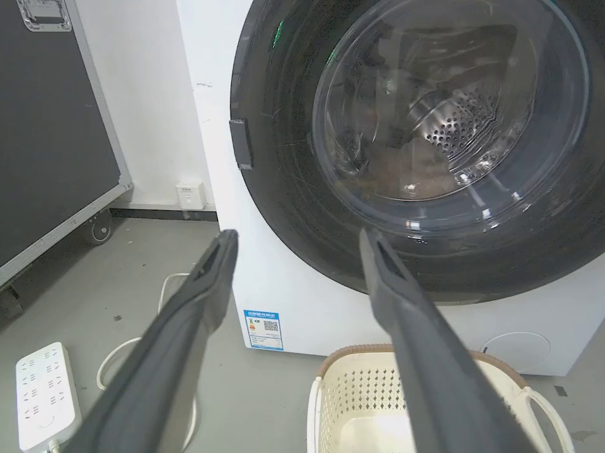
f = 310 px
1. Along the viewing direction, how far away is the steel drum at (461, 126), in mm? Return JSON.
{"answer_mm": 393}
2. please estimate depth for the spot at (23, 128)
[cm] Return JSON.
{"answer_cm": 74.2}
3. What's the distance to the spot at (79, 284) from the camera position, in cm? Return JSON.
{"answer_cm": 92.5}
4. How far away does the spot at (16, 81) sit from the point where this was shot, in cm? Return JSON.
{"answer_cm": 71.3}
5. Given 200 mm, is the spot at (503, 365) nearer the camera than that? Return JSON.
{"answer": false}
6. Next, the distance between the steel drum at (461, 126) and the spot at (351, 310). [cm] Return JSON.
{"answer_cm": 33.7}
